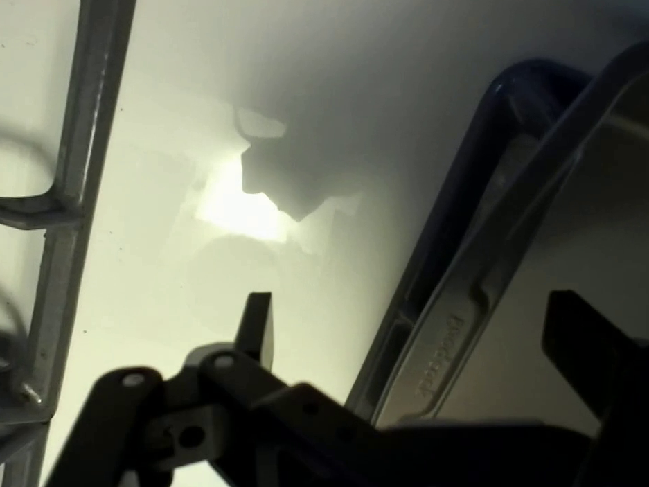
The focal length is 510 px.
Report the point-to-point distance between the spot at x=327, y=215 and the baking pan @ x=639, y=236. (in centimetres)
Roughly 13.3 cm
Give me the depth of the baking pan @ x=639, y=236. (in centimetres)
Roughly 21.8 cm
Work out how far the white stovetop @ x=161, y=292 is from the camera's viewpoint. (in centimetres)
Roughly 23.6 cm
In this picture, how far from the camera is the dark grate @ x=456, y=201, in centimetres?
Roughly 21.9 cm
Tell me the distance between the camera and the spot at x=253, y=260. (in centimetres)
Roughly 23.2 cm
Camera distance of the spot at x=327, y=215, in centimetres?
Roughly 22.5 cm
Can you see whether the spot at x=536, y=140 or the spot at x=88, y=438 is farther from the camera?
The spot at x=536, y=140
